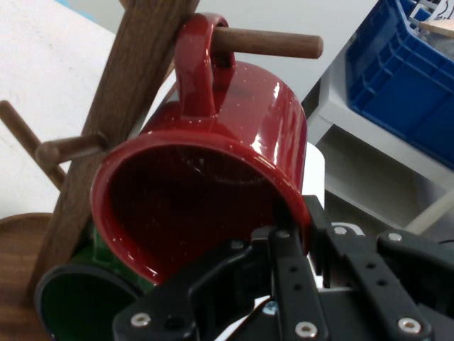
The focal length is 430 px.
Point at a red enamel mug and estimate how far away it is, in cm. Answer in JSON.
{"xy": [197, 181], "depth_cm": 24.3}
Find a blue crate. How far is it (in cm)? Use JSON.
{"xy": [399, 79], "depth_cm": 104.6}
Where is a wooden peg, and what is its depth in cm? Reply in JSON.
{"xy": [52, 153], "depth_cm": 16.0}
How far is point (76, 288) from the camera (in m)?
0.270
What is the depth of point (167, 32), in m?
0.168
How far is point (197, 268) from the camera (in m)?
0.131
